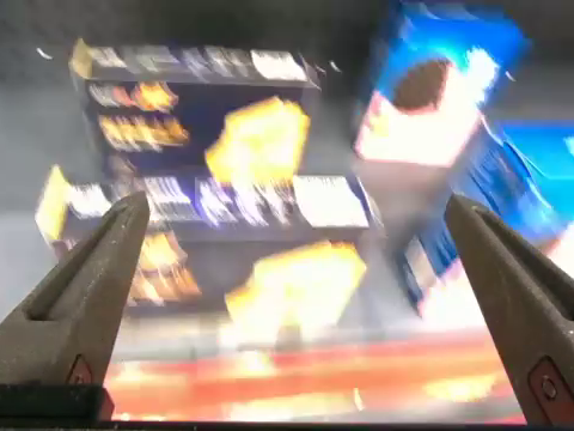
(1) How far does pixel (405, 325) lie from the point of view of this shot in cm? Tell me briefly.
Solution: That's 29.0 centimeters.
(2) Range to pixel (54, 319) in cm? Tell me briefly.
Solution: About 7.3 centimeters from the camera.
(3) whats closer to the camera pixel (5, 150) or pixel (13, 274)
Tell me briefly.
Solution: Pixel (13, 274) is closer to the camera.
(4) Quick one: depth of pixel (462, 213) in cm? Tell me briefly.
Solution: I'd estimate 11.2 centimeters.
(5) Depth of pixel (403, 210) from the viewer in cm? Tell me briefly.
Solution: Approximately 35.8 centimeters.
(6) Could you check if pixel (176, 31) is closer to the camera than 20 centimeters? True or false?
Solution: False.
